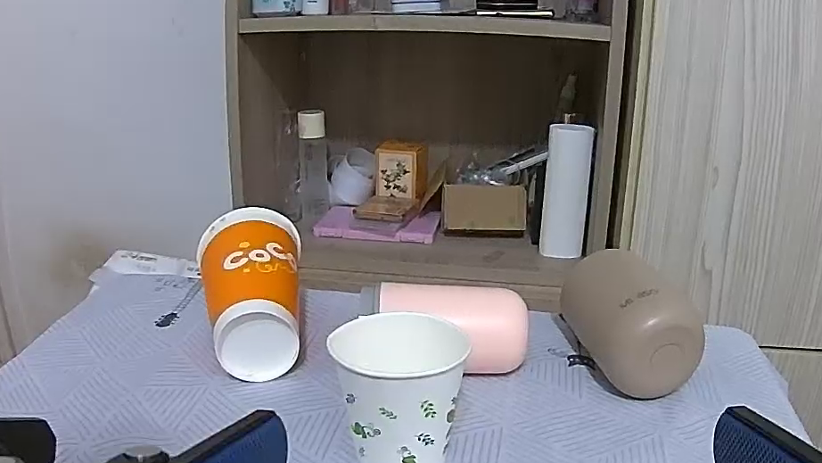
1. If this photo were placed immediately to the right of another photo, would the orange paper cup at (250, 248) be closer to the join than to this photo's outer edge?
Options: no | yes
yes
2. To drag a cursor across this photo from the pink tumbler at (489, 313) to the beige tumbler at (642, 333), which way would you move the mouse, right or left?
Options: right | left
right
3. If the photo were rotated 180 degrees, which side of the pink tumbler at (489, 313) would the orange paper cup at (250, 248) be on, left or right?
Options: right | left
right
